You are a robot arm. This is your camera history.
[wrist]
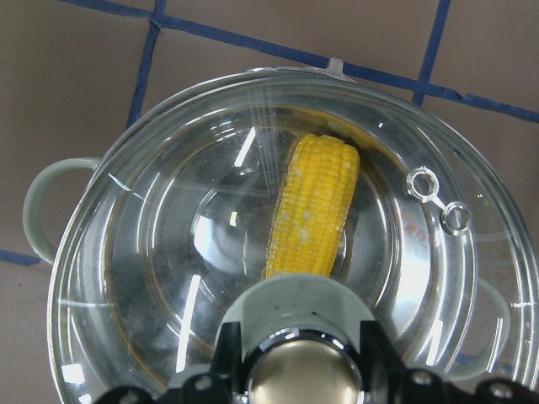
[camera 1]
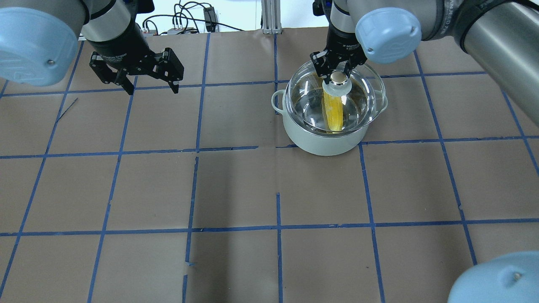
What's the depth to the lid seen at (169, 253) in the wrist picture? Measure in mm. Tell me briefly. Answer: Roughly 269 mm from the viewpoint.
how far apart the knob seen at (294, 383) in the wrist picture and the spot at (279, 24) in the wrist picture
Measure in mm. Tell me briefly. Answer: They're about 299 mm apart.
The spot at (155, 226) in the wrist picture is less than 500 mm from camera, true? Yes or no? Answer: yes
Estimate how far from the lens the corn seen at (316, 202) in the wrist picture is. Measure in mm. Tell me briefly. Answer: It's roughly 259 mm from the lens.
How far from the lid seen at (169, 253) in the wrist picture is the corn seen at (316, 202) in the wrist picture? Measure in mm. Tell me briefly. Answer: 106 mm
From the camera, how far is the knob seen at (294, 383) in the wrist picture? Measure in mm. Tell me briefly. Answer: I'd estimate 132 mm.
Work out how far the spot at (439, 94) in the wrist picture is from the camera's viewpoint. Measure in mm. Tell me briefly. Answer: Around 349 mm.
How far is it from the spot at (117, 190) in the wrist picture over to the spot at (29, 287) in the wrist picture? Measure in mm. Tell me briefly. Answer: Just about 233 mm.
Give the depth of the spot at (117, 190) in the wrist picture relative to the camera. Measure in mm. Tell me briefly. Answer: I'd say 199 mm.
